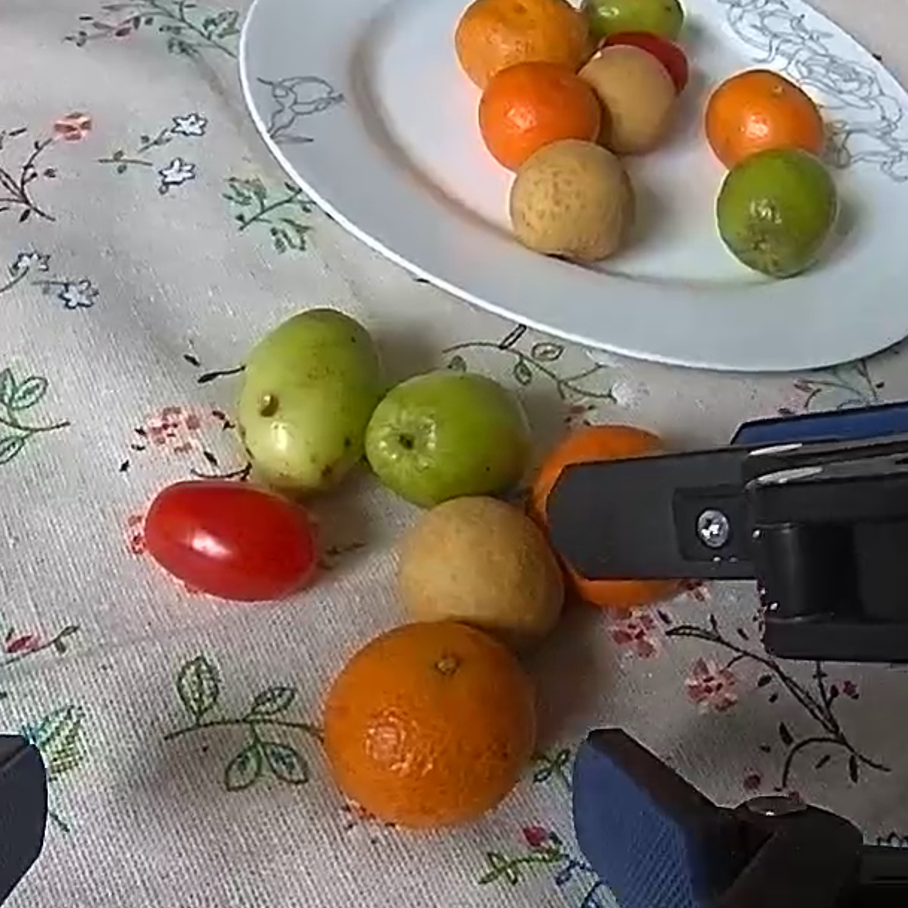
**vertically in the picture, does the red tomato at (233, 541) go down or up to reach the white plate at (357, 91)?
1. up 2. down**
1

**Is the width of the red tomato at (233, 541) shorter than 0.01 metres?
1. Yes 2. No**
2

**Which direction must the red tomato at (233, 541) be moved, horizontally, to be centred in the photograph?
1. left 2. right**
2

